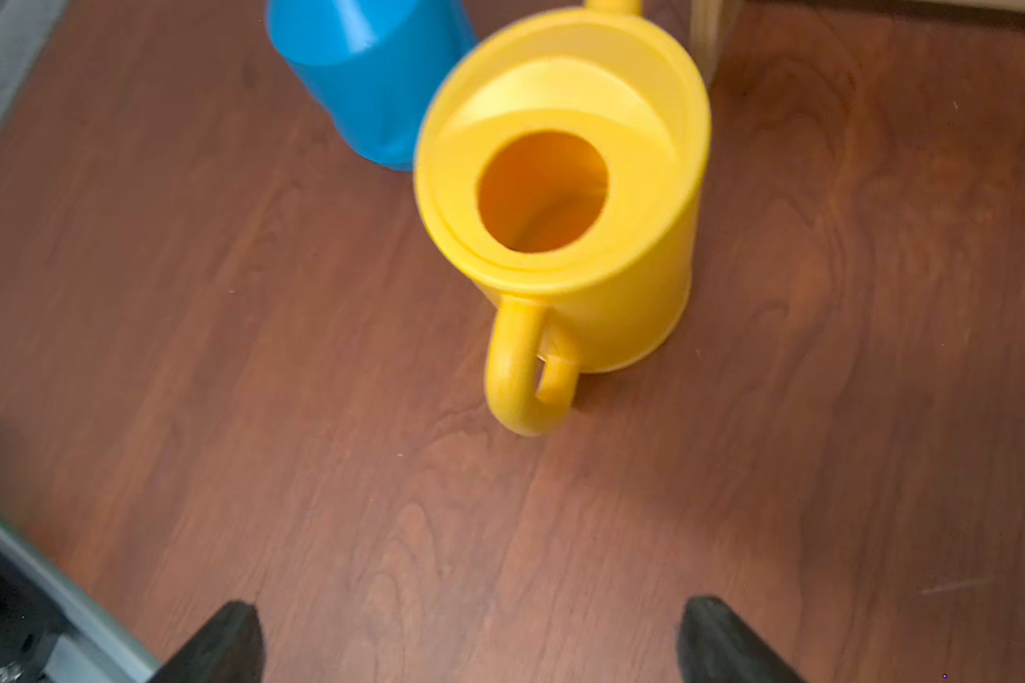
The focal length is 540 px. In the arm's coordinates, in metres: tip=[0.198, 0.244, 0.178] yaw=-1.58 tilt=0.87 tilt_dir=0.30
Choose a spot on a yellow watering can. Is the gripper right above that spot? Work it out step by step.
Yellow watering can: pixel (562, 144)
Going straight down, the gripper lands at: (602, 574)
Gap right in the image ≈ 0.010 m, ignoring height (the point only appears left of the landing spot because of the viewpoint)
Gap up in the image ≈ 0.140 m
Image right, in the arm's axes = (cos(yaw), sin(yaw)) = (cos(-1.58), sin(-1.58)) = (-0.009, -1.000)
Image up, in the arm's axes = (-sin(yaw), cos(yaw)) = (1.000, -0.009)
Move = gap right × image right + gap up × image up = 0.010 × (-0.009, -1.000) + 0.140 × (1.000, -0.009) = (0.140, -0.011) m
New position = tip + move = (0.198, 0.244) + (0.140, -0.011) = (0.338, 0.233) m
Distance to move = √(0.140² + (-0.011)²) = 0.140 m
Lined up (within 0.02 m)? 0.140 ≥ 0.02, so no
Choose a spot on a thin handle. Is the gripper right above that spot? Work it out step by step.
Thin handle: pixel (530, 406)
Going straight down, the gripper lands at: (602, 574)
Gap right in the image ≈ -0.010 m
Gap up in the image ≈ 0.055 m
Image right, in the arm's axes = (cos(yaw), sin(yaw)) = (cos(-1.58), sin(-1.58)) = (-0.009, -1.000)
Image up, in the arm's axes = (-sin(yaw), cos(yaw)) = (1.000, -0.009)
Move = gap right × image right + gap up × image up = -0.010 × (-0.009, -1.000) + 0.055 × (1.000, -0.009) = (0.055, 0.010) m
New position = tip + move = (0.198, 0.244) + (0.055, 0.010) = (0.253, 0.254) m
Distance to move = √(0.055² + 0.010²) = 0.056 m
Lined up (within 0.02 m)? 0.056 ≥ 0.02, so no
